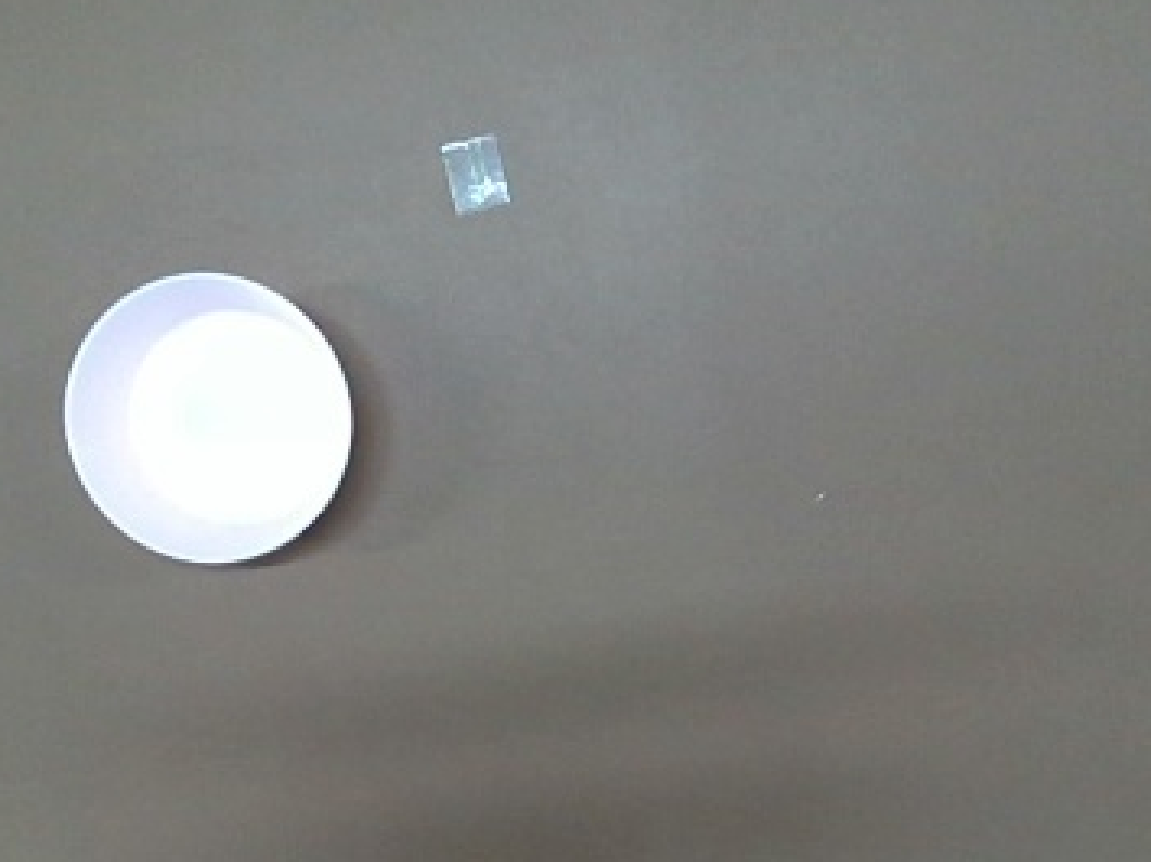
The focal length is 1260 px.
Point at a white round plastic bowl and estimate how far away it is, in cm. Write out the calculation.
Pixel: (206, 391)
Opposite edges: (209, 274), (209, 561)
Span in pixels = 561 − 274 = 287 px
Actual span ≈ 12.3 cm
Depth = focal length × actual span ÷ span in pixels = 1260 × 12.3 ÷ 287 = 54.0 cm
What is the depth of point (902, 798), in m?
0.58
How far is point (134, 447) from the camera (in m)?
0.56
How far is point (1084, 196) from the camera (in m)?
0.53
